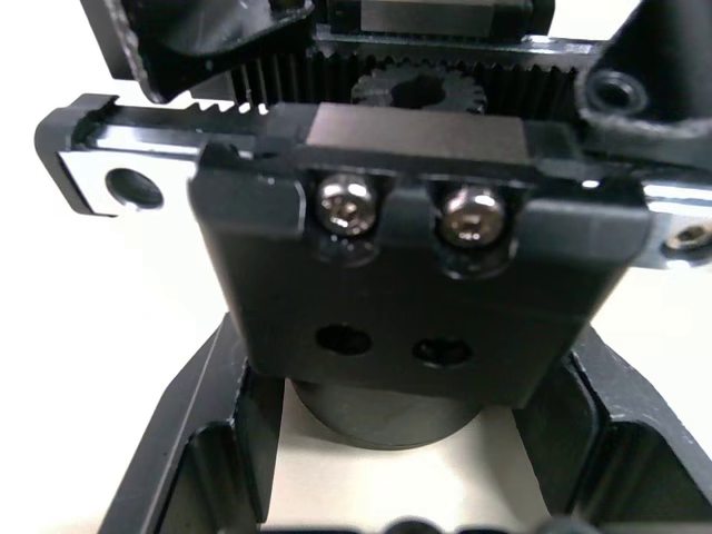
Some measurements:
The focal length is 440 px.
Question: distance from camera to point column 333, row 95?
Answer: Approx. 0.064 metres.

Question: How far does the camera sit from point column 372, row 414?
Answer: Approx. 0.075 metres.

Question: Work out how far point column 422, row 73 is from point column 372, row 414.
Answer: Approx. 0.054 metres.

Question: Find the distance between point column 38, row 327 and point column 633, row 368.
Answer: Approx. 0.121 metres.

